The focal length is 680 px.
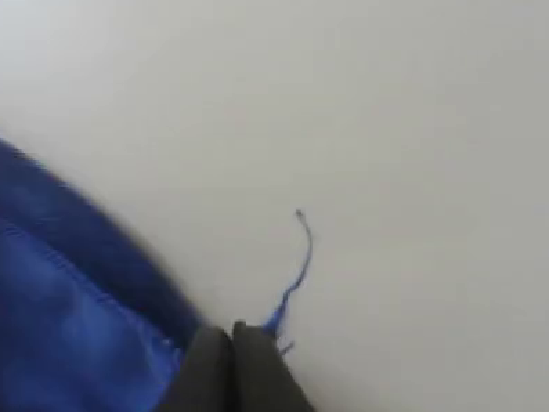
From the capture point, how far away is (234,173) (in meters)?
0.21

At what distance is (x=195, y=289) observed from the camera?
214 mm

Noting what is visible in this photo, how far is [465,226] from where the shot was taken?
0.20 meters

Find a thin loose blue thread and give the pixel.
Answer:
[291, 288]

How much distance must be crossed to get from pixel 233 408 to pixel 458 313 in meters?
0.12

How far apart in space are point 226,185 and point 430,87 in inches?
2.65

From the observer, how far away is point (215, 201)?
21.4 cm

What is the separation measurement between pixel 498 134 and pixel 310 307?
0.237ft

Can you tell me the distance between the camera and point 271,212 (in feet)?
0.69

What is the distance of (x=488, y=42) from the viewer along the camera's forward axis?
7.75 inches

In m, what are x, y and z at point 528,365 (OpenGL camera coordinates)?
(0.068, -0.043, -0.190)

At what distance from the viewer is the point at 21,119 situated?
0.23 m

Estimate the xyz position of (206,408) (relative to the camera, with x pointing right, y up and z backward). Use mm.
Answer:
(-9, -26, -88)

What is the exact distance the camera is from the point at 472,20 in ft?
0.65

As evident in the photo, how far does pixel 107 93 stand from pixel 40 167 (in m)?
0.03
